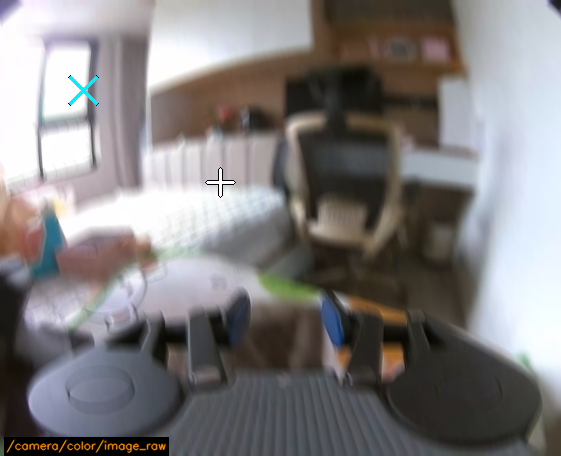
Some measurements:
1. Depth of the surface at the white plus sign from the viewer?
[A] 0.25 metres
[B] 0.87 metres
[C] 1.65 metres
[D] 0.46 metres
[C]
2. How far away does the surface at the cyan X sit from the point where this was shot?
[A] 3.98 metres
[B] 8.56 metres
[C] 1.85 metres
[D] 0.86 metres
[C]
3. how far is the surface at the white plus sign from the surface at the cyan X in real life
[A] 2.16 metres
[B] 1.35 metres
[A]
